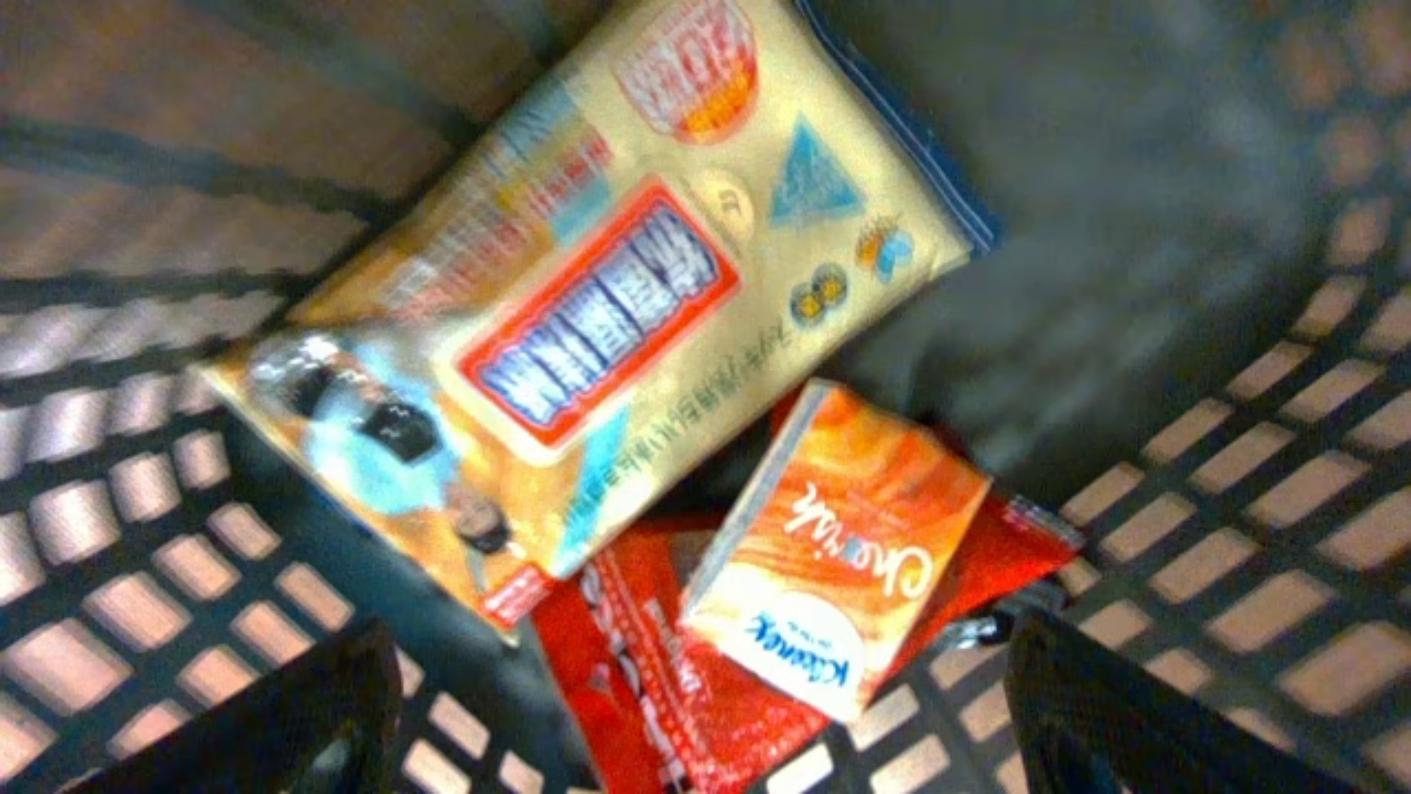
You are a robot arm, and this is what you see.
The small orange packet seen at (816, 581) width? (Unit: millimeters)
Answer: 54 millimeters
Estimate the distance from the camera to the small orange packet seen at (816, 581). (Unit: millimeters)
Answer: 181 millimeters
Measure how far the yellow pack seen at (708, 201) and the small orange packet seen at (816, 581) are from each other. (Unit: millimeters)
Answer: 114 millimeters
